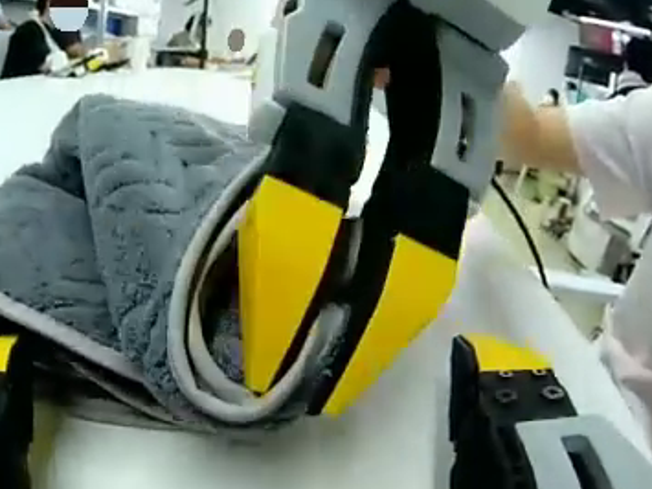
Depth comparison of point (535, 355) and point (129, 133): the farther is point (129, 133).
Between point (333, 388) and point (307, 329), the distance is 1.8 cm.
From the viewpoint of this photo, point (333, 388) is 9.8 cm away.
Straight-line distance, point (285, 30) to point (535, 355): 12.2 cm.
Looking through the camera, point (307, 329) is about 9.8 cm away.
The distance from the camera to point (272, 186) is 9.3 cm.
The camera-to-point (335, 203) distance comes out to 9.8 cm.
